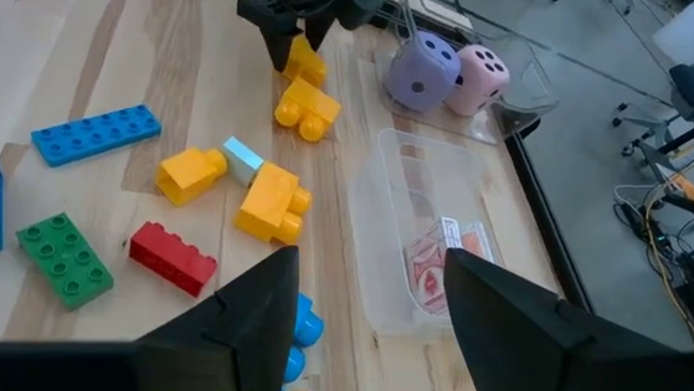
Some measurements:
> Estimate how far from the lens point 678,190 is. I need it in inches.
113.9 inches
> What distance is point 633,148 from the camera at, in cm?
333.4 centimetres
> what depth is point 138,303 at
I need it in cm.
29.5 centimetres
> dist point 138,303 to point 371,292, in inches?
7.9 inches
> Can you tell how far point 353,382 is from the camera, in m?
0.341 metres
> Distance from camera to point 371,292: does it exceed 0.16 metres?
yes
